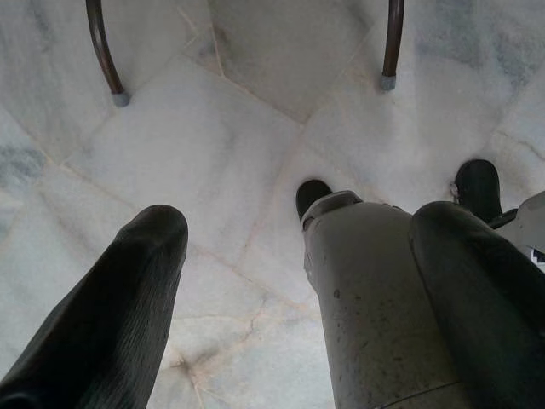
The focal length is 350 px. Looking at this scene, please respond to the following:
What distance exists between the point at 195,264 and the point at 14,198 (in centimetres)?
35.3

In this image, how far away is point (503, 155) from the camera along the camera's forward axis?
571 millimetres

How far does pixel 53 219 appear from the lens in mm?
623

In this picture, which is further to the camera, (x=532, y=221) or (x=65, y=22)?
(x=65, y=22)

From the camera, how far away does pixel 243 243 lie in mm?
607

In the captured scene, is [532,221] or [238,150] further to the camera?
[238,150]

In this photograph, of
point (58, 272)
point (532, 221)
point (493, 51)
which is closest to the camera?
point (532, 221)

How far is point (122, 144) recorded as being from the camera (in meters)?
0.60

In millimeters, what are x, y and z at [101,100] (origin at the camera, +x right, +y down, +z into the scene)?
(-302, -180, 596)

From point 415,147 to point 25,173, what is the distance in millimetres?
690

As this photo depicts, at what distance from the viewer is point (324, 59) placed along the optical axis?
22.55 inches

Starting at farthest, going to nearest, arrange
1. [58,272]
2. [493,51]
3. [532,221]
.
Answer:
[58,272], [493,51], [532,221]

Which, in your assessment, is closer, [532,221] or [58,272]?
[532,221]

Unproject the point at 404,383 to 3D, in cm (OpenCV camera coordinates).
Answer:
(3.2, 4.5, 8.6)

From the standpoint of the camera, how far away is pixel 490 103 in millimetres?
565

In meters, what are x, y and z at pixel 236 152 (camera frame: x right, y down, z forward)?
(-0.067, -0.090, 0.592)

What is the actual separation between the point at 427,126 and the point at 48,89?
0.66 m

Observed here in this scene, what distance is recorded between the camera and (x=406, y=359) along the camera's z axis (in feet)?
0.30

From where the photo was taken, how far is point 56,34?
23.19 inches

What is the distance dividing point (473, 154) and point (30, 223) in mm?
793

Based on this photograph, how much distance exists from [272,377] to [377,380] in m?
0.60

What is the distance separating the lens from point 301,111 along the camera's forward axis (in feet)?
1.91
